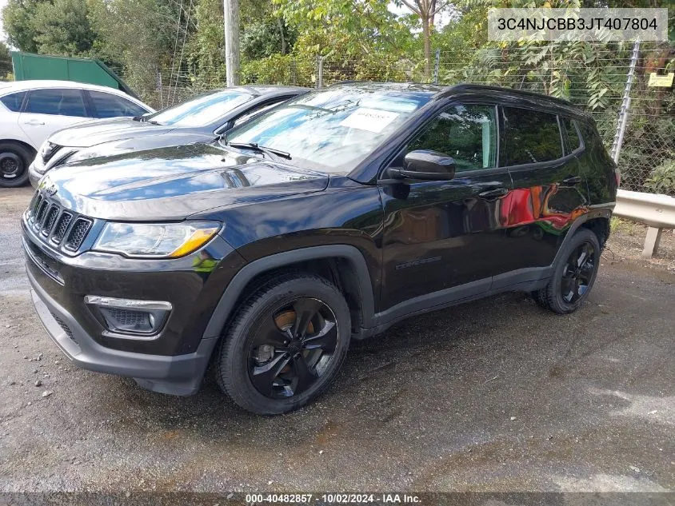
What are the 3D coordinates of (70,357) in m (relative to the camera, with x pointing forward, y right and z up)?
(2.59, -1.25, -0.49)

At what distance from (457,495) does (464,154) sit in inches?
81.1

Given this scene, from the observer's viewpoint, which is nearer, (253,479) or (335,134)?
(253,479)

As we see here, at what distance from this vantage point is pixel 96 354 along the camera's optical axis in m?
2.52

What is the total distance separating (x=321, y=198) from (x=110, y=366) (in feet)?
4.18

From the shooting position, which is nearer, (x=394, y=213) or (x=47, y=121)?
(x=394, y=213)

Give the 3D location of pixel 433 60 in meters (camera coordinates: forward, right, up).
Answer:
(11.06, 1.91, 3.86)

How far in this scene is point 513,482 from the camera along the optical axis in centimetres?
257

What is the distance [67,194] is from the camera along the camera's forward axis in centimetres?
272

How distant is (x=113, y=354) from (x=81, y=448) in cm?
51

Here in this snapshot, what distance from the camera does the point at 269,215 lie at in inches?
104

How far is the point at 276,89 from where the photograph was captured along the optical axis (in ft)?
23.1

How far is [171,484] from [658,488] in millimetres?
2249

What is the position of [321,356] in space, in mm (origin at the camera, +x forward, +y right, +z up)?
(3047, -90, -573)

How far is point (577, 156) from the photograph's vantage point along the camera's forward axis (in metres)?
4.35

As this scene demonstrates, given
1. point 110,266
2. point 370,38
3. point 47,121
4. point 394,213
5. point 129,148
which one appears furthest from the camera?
point 370,38

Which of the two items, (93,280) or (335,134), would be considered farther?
(335,134)

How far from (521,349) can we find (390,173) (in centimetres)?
179

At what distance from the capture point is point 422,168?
2.99 m

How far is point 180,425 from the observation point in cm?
283

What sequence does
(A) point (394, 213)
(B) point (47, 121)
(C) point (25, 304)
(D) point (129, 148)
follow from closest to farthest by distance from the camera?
(A) point (394, 213) → (C) point (25, 304) → (D) point (129, 148) → (B) point (47, 121)

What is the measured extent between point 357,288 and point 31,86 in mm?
7819

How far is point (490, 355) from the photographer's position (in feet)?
12.7
